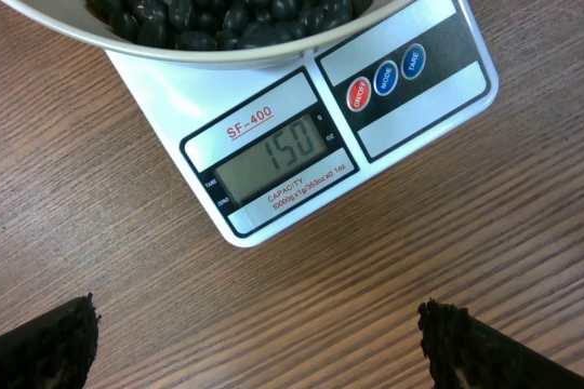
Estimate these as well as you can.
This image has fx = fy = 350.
Prompt: Determine how far the end effector tips are from the bowl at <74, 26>. Give it in centimeters.
Response: 8.5

Prompt: Estimate how far the scale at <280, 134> sits to the left or right of the gripper tips. Give it in centimeters.
Response: right by 0.6

Prompt: Compute the depth of the scale in camera coordinates. Give it in centimeters.
Response: 16.3

Prompt: Teleop check — nudging the hand 3.6 centimetres forward, would it still be short of the display at <263, 165>?
Response: Yep.

